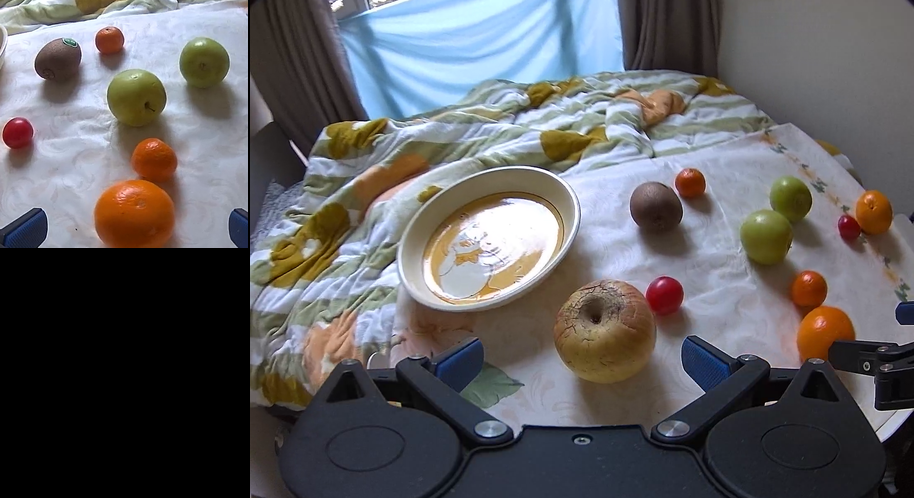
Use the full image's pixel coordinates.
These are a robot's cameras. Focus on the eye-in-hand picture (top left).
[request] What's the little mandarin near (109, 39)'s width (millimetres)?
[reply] I'd put it at 35 millimetres.
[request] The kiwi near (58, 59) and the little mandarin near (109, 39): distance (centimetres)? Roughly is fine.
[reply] About 7 centimetres, straight-line.
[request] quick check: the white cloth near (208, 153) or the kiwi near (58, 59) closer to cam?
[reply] The white cloth, it seems.
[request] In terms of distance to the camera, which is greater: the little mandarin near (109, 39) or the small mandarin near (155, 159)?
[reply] the little mandarin
